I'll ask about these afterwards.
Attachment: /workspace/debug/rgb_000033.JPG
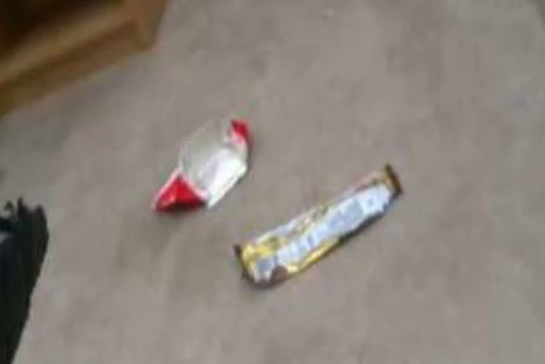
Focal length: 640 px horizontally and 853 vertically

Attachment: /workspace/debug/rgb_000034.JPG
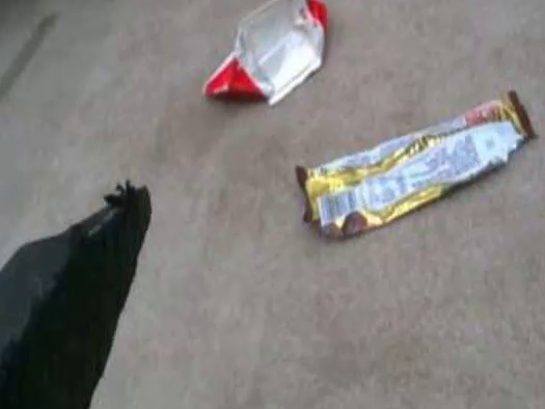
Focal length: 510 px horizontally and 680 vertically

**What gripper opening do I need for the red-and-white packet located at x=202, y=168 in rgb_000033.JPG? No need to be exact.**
0.08 metres

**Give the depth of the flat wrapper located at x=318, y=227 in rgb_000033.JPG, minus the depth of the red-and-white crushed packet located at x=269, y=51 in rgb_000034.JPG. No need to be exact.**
0.20 metres

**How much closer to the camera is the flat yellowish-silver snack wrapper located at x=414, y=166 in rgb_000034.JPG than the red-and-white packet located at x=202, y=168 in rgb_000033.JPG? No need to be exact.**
0.47 metres

